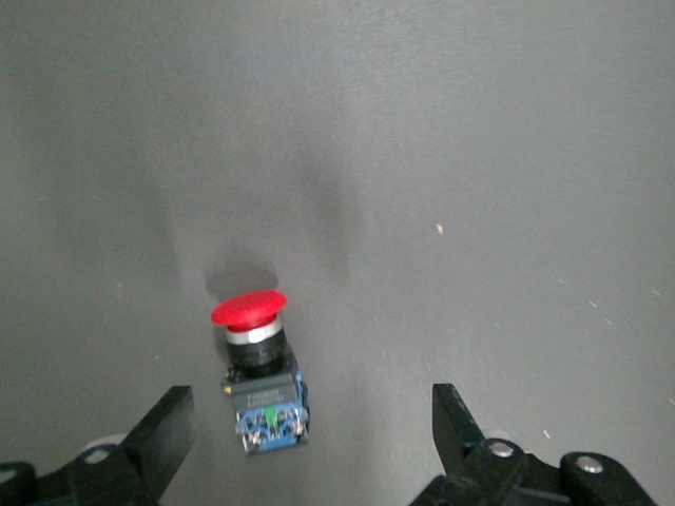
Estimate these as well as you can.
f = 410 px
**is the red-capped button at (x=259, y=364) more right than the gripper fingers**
No

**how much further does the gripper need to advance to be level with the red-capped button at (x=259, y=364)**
About 4.3 centimetres.

